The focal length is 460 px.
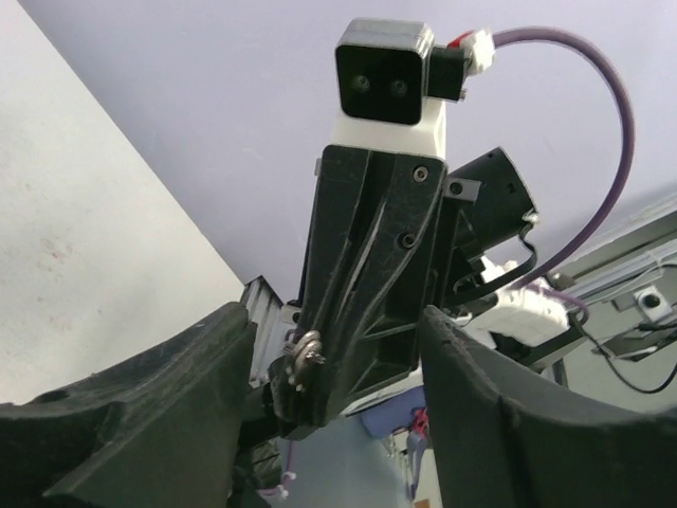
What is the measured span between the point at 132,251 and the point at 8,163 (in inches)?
5.93

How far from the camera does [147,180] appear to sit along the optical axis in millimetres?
642

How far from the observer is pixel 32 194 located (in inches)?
17.64

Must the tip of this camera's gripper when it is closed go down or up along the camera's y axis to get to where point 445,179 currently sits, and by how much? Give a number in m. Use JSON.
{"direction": "up", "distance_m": 0.054}

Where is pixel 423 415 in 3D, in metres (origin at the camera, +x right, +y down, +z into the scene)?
(0.166, 0.313, 0.880)

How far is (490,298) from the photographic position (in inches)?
14.58

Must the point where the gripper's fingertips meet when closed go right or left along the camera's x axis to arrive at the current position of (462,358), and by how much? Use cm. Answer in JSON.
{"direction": "right", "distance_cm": 2.8}

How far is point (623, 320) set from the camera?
0.775 metres

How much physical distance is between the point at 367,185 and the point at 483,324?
0.249 m

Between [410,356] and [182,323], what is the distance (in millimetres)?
417

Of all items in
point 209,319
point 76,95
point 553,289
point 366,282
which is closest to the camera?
point 209,319

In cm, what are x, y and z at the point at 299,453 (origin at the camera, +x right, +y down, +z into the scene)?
(-5.5, 28.6, 65.3)

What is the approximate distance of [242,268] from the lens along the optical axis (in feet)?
2.616

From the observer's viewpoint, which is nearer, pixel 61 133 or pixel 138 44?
pixel 61 133

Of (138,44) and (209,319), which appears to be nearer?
(209,319)

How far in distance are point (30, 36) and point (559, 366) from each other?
849 millimetres

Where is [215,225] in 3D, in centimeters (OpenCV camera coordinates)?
(-20.3, -4.6, 76.0)

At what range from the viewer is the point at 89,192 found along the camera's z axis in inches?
20.62

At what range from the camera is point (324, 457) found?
71.2 centimetres

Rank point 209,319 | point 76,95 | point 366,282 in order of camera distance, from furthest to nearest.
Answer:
point 76,95
point 366,282
point 209,319

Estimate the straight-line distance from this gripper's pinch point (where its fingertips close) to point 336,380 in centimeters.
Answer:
2.4

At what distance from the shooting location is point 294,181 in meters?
0.732

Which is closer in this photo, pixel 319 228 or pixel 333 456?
pixel 319 228

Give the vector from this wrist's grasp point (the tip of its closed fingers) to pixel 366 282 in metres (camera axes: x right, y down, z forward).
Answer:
(0.013, -0.008, 0.030)

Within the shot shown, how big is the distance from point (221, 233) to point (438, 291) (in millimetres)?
599

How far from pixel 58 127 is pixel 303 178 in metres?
0.334

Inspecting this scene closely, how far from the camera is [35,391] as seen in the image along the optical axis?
357 millimetres
